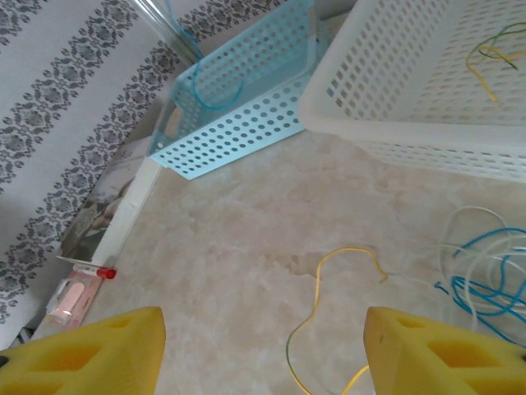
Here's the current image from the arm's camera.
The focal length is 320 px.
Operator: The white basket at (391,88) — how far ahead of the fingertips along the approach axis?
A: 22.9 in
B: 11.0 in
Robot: B
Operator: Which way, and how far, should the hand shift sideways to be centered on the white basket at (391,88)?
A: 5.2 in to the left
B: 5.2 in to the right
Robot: B
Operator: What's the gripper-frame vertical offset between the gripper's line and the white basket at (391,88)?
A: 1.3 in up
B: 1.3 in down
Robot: A
